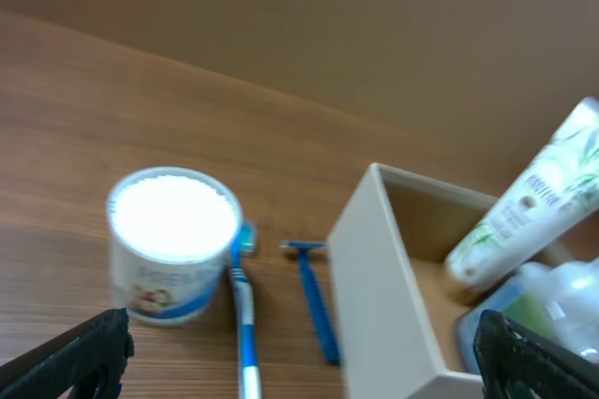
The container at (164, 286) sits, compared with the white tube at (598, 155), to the left in the photo.
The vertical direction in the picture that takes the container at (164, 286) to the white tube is up.
